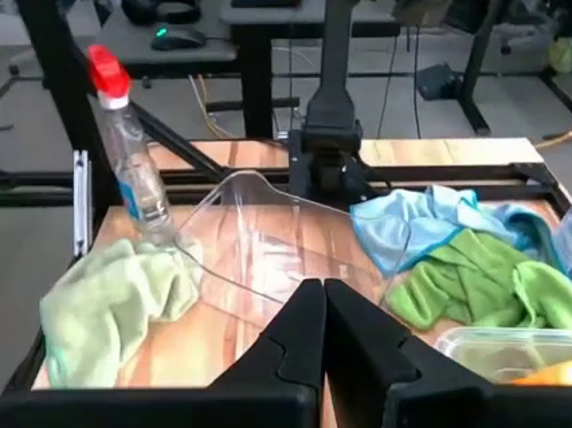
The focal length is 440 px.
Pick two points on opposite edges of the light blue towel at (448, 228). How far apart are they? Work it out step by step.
Actual size ≈ 25.3 cm
Edges: (355, 232), (549, 225)
Size in the image = √((549 − 355)² + (232 − 225)²) = 194 px
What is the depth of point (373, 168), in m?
0.761
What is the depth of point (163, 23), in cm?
111.5
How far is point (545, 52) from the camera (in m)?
2.994
